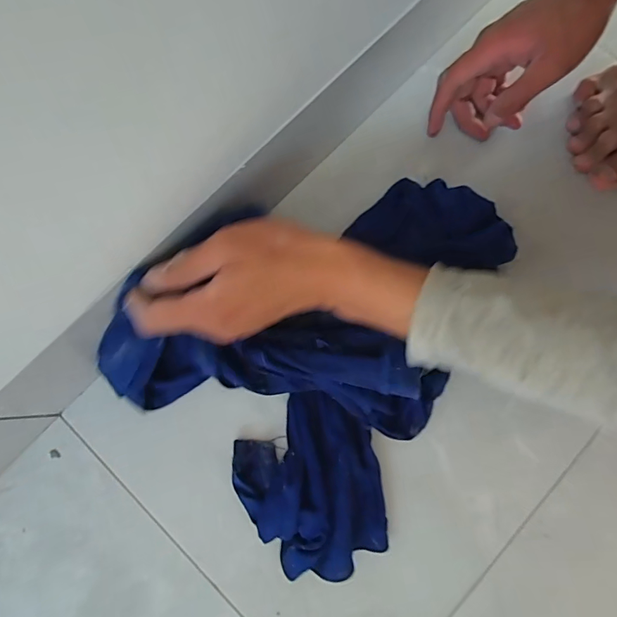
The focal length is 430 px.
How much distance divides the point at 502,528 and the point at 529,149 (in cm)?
33.7

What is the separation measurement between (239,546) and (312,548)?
0.067m

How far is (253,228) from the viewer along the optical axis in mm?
279

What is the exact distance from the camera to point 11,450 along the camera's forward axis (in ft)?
1.184

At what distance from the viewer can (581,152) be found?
1.316ft

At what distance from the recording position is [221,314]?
27.8cm

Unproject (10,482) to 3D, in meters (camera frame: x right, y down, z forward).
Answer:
(-0.244, 0.143, 0.356)

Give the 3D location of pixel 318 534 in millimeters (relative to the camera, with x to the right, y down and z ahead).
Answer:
(7, 167, 320)

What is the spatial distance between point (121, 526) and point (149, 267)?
0.720ft

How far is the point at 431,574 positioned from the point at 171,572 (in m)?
0.206

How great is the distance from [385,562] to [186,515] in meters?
0.163

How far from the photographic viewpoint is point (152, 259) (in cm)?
29.4

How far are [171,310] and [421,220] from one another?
0.660 feet

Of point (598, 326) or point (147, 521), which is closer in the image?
point (598, 326)

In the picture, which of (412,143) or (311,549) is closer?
(311,549)

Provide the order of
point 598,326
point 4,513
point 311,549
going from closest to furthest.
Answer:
point 598,326, point 311,549, point 4,513

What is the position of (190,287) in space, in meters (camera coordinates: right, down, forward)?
(-0.077, -0.013, 0.283)

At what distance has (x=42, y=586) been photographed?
0.344 metres

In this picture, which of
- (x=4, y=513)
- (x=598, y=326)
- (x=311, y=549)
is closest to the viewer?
(x=598, y=326)

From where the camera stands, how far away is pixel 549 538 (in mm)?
346

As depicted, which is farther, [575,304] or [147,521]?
[147,521]

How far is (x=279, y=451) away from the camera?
1.171 feet

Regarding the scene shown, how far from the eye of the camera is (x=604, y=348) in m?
0.232
